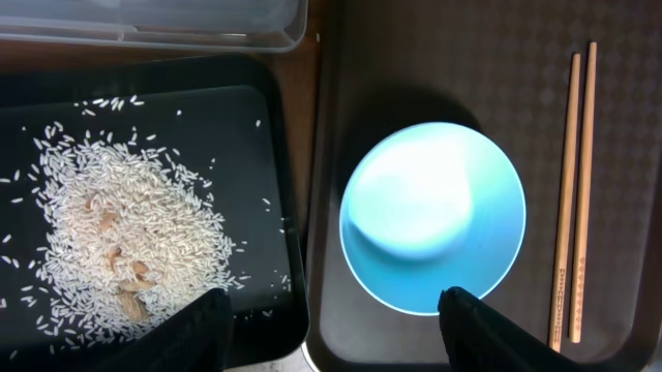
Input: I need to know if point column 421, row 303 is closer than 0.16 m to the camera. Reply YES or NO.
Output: NO
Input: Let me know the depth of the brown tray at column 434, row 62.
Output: Roughly 0.249 m
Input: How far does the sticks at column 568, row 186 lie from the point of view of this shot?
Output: Roughly 0.271 m
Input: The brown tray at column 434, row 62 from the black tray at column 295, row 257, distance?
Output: Roughly 0.178 m
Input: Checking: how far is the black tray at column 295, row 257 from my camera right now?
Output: Roughly 0.245 m
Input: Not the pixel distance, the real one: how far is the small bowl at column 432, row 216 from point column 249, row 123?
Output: Roughly 0.151 m
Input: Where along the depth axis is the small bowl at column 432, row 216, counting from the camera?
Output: Roughly 0.255 m
